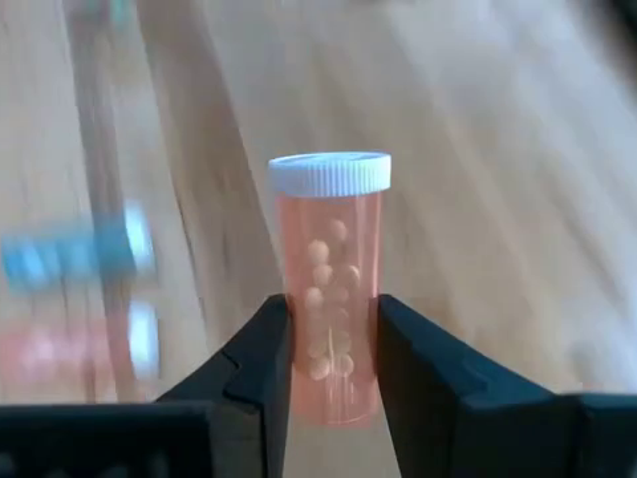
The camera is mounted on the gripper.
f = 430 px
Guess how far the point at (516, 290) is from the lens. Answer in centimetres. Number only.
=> 25.0
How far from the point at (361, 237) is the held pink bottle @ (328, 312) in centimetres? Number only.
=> 1.8
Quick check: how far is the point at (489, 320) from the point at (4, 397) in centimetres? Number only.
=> 24.0
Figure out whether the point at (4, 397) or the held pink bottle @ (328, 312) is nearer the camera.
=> held pink bottle @ (328, 312)
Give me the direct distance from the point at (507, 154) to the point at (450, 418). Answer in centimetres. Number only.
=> 26.0
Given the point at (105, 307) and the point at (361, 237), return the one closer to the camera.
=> point at (361, 237)
